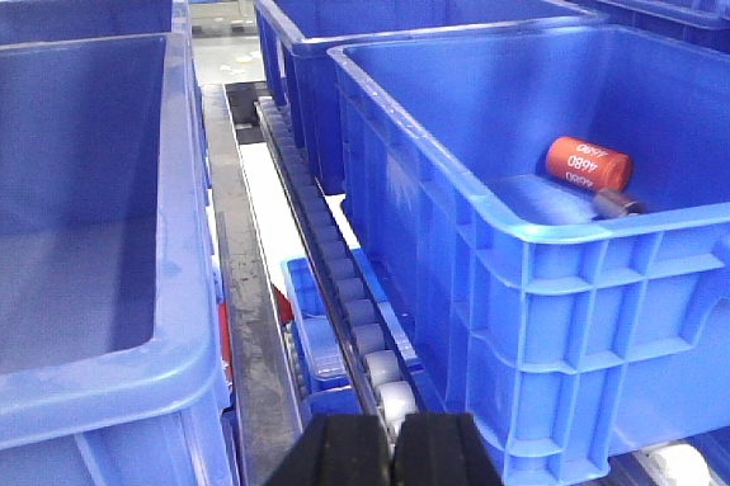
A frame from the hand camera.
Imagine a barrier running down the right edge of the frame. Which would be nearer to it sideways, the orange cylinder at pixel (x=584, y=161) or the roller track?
the orange cylinder
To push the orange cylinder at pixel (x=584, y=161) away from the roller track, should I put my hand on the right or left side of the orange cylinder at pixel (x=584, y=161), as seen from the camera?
left
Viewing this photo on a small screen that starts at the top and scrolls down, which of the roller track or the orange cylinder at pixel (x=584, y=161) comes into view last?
the roller track
